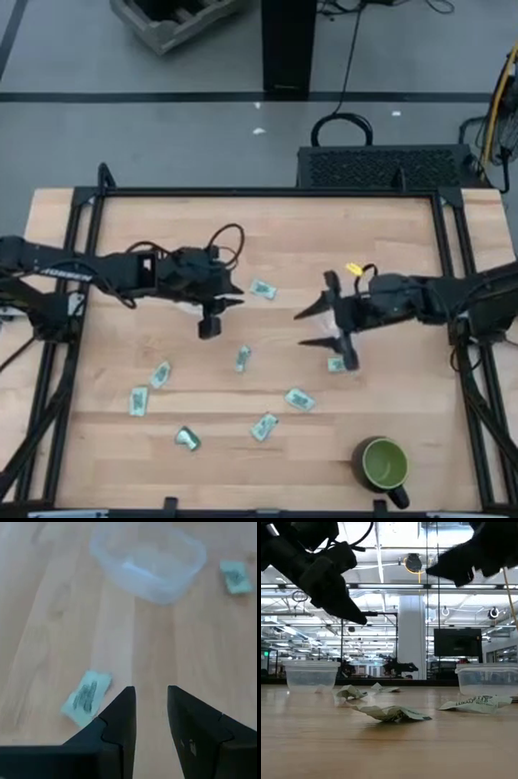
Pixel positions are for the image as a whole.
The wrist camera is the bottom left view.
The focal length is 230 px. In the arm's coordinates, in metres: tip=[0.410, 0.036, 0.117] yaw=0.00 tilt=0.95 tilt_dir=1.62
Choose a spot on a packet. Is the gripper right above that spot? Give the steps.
Packet: at (86, 692)
Spot straight below the gripper: (148, 748)
Gap right in the picture ≈ -0.060 m
Gap up in the picture ≈ 0.053 m
Picture right, in the arm's axes = (cos(yaw), sin(yaw)) = (cos(0.00), sin(0.00)) = (1.000, 0.000)
Picture up, in the arm's axes = (-sin(yaw), cos(yaw)) = (0.000, 1.000)
Move = gap right * picture right + gap up * picture up = -0.060 * (1.000, 0.000) + 0.053 * (0.000, 1.000) = (-0.060, 0.053) m
Target = tip + move = (0.410, 0.036) + (-0.060, 0.053) = (0.350, 0.089) m
Distance to move = sqrt((-0.060)^2 + 0.053^2) = 0.080 m
Lined up (within 0.02 m)? 0.080 >= 0.02, so no
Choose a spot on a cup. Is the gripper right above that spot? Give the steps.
Cup: at (147, 561)
Spot straight below the gripper: (148, 748)
Gap right in the picture ≈ 0.011 m
Gap up in the picture ≈ 0.250 m
Picture right, in the arm's axes = (cos(yaw), sin(yaw)) = (cos(0.00), sin(0.00)) = (1.000, 0.000)
Picture up, in the arm's axes = (-sin(yaw), cos(yaw)) = (0.000, 1.000)
Move = gap right * picture right + gap up * picture up = 0.011 * (1.000, 0.000) + 0.250 * (0.000, 1.000) = (0.011, 0.250) m
Target = tip + move = (0.410, 0.036) + (0.011, 0.250) = (0.421, 0.286) m
Distance to move = sqrt(0.011^2 + 0.250^2) = 0.250 m
Lined up (within 0.02 m)? 0.250 >= 0.02, so no
